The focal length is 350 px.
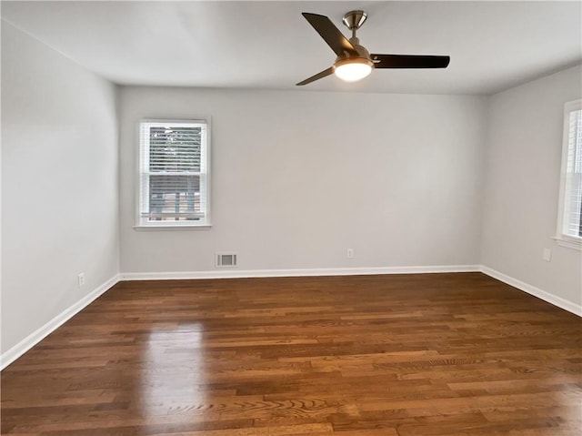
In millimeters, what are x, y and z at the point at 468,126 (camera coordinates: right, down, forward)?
(2434, -1258, 4777)

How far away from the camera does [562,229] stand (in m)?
3.66

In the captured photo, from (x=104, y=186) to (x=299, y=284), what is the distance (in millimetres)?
2542

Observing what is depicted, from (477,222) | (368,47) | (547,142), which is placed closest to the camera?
(368,47)

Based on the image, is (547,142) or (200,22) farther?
(547,142)

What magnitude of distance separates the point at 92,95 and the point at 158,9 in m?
1.81

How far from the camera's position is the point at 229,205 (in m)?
4.53

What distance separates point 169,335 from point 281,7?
2.62m

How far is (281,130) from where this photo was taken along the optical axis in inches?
178

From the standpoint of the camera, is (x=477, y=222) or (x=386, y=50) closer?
(x=386, y=50)

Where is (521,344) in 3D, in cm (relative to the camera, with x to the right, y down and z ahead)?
(185, 102, 281)

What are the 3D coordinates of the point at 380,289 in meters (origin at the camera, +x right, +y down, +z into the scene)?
(1.07, 0.85, 4.15)

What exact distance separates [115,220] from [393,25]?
3661 mm

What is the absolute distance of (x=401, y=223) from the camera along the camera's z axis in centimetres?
479

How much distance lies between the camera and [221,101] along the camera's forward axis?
14.5ft

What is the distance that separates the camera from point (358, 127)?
15.2ft

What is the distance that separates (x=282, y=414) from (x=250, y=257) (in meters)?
2.77

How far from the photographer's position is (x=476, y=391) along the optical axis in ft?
7.16

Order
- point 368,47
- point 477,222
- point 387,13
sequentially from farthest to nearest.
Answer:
point 477,222 > point 368,47 > point 387,13

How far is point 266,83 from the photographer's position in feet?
13.4

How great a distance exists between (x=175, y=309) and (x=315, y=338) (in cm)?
151

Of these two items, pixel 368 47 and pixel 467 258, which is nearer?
pixel 368 47

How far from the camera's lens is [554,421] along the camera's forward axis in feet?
6.31
